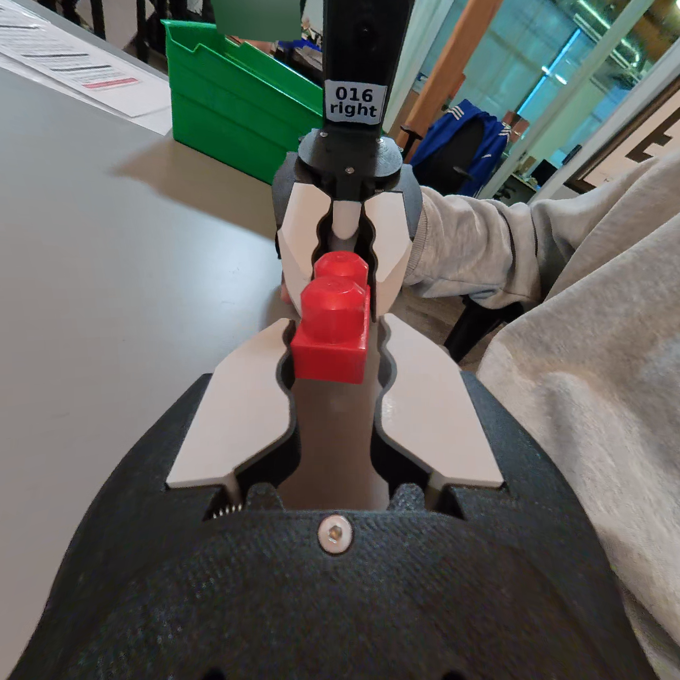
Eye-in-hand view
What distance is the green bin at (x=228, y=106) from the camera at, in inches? 12.7 in
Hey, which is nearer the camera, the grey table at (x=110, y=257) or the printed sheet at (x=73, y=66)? the grey table
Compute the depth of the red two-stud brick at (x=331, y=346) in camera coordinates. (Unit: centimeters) 11.1 cm
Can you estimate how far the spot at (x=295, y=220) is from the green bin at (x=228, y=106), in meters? 0.263 m
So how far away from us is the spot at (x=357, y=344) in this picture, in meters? 0.113 m
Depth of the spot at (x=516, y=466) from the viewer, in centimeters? 6.4 cm
